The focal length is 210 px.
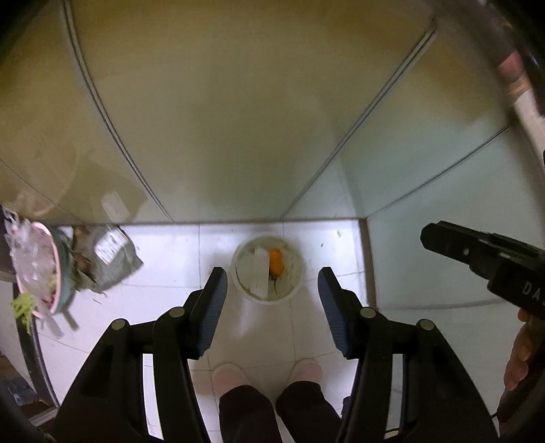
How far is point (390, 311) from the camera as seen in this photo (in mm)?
588

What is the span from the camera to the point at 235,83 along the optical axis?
18.1cm

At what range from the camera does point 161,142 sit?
25.2cm

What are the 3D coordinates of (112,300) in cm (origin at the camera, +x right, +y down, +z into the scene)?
(-52.8, 26.5, 49.9)

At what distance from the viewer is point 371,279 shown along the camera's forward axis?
0.72 m

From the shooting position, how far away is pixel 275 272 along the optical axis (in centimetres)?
56.1

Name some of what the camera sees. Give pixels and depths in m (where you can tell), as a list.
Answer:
- crumpled grey bag (109, 254): 0.493 m
- pink basin (37, 270)
- orange peel (276, 261): 0.557 m
- flat white carton (258, 272): 0.549 m
- white round bin (296, 272): 0.532 m

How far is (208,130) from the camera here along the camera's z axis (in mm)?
246

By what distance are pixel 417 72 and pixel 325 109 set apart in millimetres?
130

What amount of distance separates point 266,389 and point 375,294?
1.730ft

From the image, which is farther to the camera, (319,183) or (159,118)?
(319,183)

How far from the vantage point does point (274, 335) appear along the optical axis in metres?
0.59

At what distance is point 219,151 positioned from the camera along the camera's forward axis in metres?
0.30

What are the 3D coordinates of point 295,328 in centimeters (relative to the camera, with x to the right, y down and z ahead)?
(7.0, 35.1, 60.9)

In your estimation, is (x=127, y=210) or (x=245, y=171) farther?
(x=127, y=210)

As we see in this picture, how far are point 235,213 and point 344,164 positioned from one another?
32.9 centimetres

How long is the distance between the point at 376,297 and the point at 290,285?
377 mm

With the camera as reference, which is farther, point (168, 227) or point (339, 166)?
point (168, 227)
